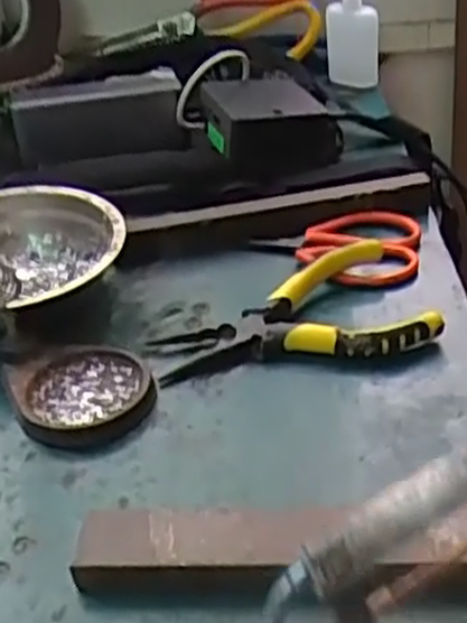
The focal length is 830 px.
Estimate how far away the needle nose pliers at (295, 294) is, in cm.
47.0
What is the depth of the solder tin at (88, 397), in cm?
42.8
